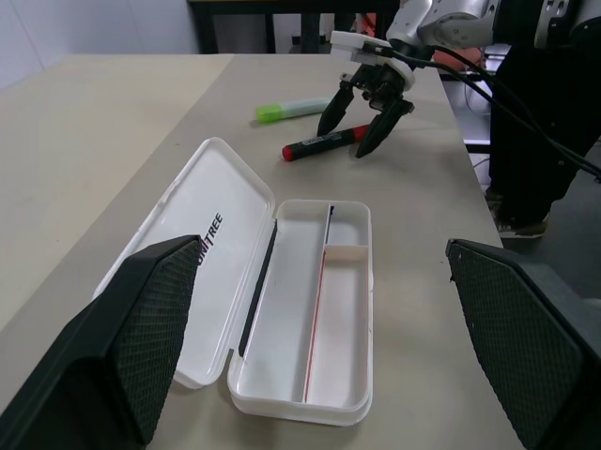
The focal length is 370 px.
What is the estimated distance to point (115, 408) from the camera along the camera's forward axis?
0.062 m

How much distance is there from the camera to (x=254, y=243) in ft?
0.980

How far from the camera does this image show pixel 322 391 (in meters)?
0.220

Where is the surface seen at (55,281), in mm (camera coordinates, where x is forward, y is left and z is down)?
(295, 197, 45)

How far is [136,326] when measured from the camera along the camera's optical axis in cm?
6.4

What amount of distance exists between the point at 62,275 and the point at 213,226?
0.143 m

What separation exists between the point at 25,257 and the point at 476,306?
361 mm

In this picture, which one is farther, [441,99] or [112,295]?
[441,99]

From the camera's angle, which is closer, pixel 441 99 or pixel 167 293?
pixel 167 293

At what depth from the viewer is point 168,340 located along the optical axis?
0.077m

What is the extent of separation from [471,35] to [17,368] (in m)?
0.471

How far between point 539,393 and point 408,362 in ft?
0.587

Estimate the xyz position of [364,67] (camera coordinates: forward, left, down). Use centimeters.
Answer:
(39.7, -6.9, -17.1)

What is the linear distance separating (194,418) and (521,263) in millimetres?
205

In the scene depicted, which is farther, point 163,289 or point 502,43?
point 502,43

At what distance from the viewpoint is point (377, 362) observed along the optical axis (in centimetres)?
23.4

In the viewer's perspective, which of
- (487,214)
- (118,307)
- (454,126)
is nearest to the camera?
(118,307)

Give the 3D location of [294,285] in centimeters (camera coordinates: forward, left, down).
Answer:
(28.2, 0.4, 4.5)

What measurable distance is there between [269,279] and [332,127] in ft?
0.790

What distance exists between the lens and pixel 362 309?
26.1 cm

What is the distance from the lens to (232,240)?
277 mm

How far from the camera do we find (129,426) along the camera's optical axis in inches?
2.54

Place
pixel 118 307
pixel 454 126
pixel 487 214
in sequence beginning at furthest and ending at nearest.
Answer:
pixel 454 126
pixel 487 214
pixel 118 307
